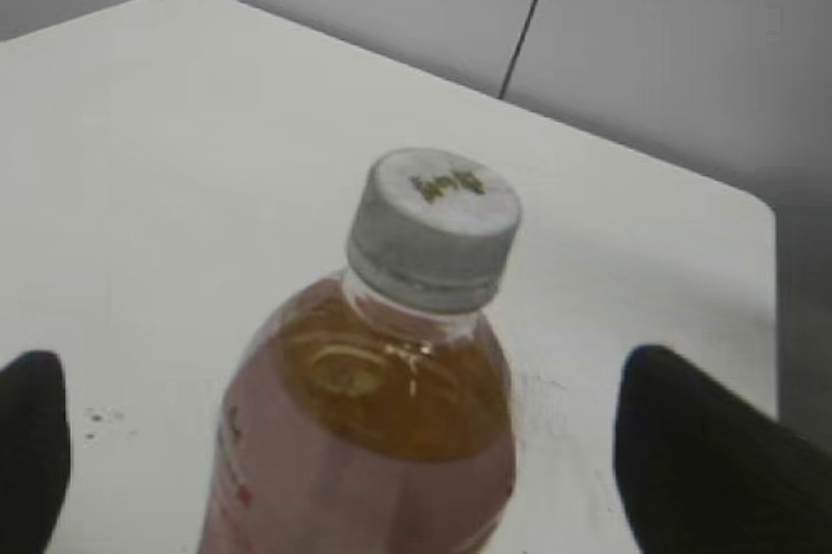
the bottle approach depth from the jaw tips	2.2 cm
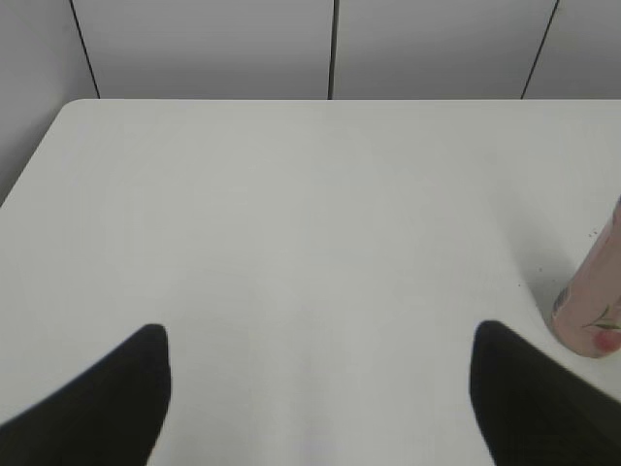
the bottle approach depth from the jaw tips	24.5 cm
